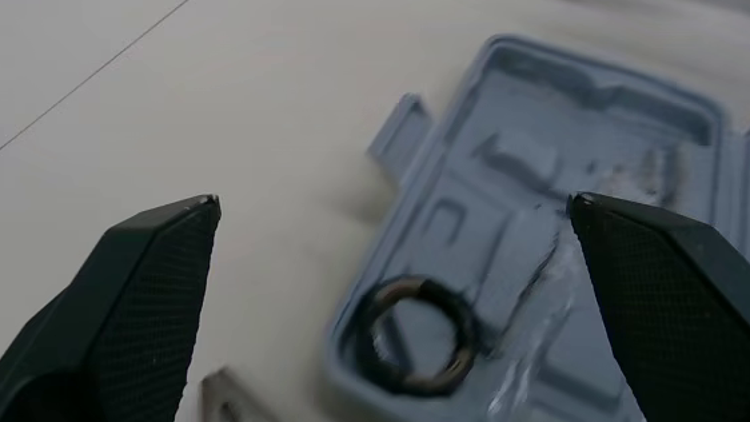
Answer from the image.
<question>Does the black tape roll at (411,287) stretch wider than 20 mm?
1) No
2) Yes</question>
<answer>2)</answer>
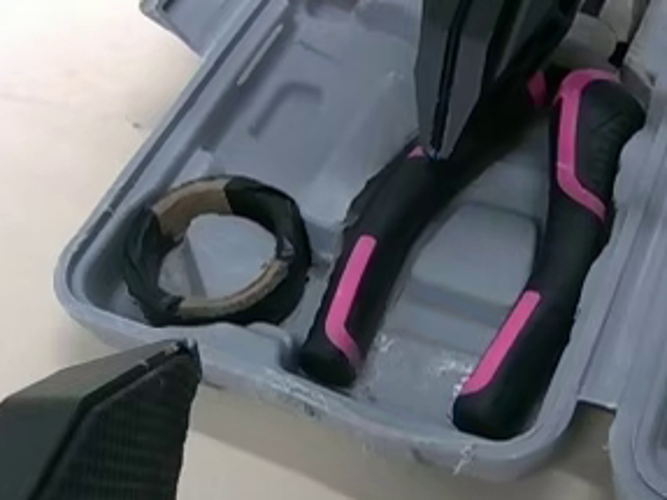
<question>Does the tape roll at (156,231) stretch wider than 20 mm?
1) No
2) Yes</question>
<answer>2)</answer>
